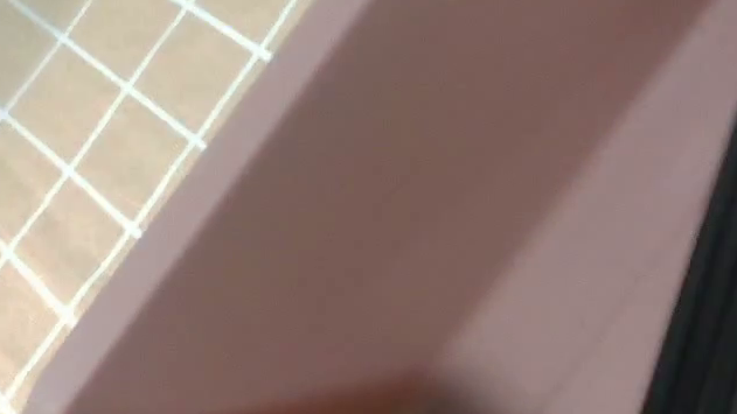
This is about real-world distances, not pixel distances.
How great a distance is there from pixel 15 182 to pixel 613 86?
0.830 ft

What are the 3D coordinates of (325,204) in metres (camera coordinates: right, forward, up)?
(-0.010, 0.259, 0.001)

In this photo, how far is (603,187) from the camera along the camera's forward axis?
0.953 ft

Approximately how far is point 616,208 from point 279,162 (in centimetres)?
9.7

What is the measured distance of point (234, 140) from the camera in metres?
0.245

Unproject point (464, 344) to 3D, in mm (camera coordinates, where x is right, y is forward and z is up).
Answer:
(27, 296, -39)

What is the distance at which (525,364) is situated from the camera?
0.281 m

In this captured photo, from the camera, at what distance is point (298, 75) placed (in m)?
0.242

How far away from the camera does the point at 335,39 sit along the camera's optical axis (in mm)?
241

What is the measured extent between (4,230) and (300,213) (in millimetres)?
213

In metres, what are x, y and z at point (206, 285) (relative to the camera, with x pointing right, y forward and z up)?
(-0.038, 0.251, -0.019)

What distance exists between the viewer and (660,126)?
28.9 cm

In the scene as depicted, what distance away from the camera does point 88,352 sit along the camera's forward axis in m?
0.247

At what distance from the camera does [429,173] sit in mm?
273

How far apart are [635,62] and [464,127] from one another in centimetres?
5.7

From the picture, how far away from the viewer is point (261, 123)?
0.242 meters

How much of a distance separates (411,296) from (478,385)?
31mm

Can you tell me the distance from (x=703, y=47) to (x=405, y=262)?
10.1 centimetres
